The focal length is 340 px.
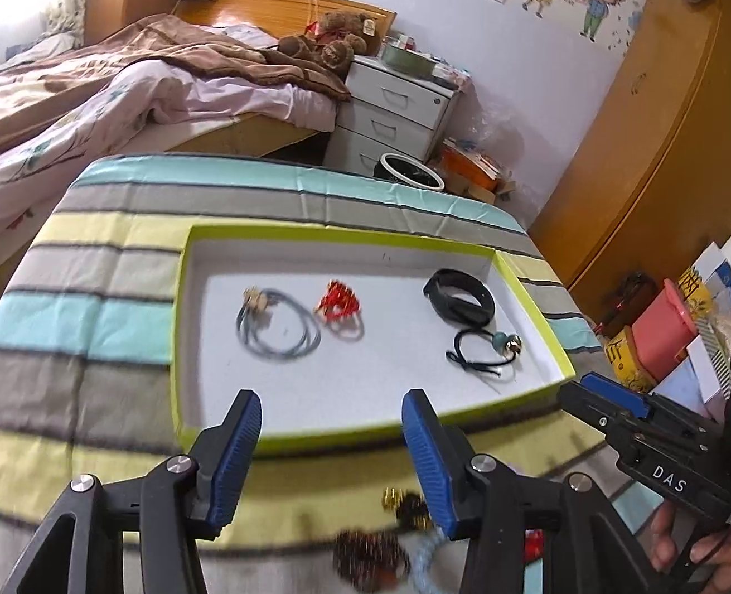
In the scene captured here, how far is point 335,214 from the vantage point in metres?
0.334

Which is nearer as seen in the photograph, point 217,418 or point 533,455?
point 217,418

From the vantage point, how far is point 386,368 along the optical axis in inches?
8.71

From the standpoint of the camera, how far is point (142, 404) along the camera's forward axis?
0.485 ft

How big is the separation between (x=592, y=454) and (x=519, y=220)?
64.51 inches

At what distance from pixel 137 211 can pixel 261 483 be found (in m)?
0.248

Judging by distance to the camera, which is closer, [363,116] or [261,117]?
[261,117]

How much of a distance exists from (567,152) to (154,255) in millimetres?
1768

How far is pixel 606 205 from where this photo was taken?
2.790 ft

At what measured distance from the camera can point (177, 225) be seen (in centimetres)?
25.1

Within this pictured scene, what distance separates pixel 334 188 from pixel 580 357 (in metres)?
0.324

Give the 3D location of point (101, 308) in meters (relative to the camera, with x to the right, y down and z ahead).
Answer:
(-0.170, 0.006, 0.173)

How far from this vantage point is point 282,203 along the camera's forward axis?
0.317 metres

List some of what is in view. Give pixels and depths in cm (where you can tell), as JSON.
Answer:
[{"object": "tray", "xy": [393, 355], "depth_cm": 23.2}, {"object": "yellow package", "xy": [628, 359]}]

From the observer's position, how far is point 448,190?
57.90 inches

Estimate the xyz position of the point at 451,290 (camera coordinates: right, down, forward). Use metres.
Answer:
(0.079, -0.006, 0.307)

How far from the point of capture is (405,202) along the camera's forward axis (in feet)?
1.313

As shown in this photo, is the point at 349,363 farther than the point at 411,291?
No
